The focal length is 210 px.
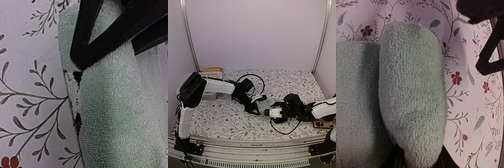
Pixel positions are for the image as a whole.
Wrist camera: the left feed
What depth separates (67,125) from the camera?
0.16 meters

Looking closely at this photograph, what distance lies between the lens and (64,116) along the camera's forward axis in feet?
0.52

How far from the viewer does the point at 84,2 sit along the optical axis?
0.12 meters

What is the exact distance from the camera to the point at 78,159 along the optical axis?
15.7 centimetres

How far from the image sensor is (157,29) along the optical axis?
13.8 centimetres

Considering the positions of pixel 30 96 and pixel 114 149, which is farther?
pixel 30 96

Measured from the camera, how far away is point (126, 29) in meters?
0.11

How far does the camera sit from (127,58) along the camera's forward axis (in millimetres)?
127

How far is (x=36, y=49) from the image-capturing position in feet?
0.51

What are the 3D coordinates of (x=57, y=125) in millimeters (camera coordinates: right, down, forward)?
(-20, 31, 153)

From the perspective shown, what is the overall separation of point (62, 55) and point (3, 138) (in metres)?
0.07

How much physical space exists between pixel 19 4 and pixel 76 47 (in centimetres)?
6.2

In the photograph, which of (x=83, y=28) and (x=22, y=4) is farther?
(x=22, y=4)

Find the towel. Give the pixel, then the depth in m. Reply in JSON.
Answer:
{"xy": [119, 114], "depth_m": 0.122}

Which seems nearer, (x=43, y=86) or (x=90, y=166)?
(x=90, y=166)

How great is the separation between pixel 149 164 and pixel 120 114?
38 millimetres

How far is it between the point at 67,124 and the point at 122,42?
7.6 cm

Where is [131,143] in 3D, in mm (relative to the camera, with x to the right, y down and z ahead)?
(28, 36, 121)
